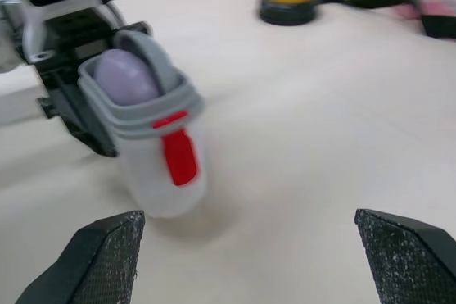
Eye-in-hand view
Operator: how wide would u say the purple soap bar is
Use millimetres. No need to be exact.
Robot: about 24 mm
Operator: What is the depth value of the purple soap bar? Use millimetres. No need to be exact.
Robot: about 155 mm
